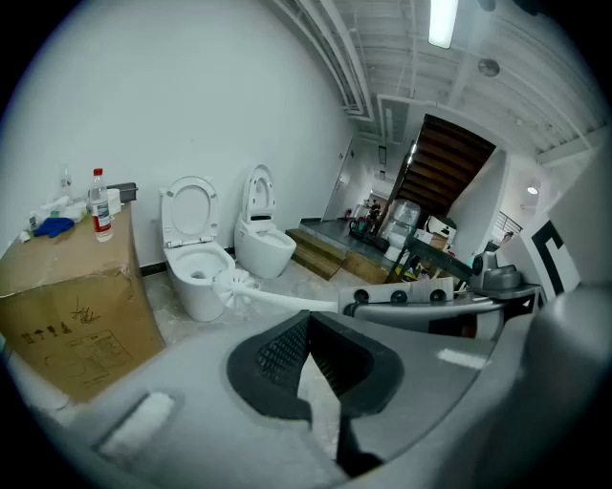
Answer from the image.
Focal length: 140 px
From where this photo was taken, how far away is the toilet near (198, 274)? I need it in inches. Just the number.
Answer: 33.4
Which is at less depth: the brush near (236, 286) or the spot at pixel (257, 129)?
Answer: brush near (236, 286)
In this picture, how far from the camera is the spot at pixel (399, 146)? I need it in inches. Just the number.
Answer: 105.5
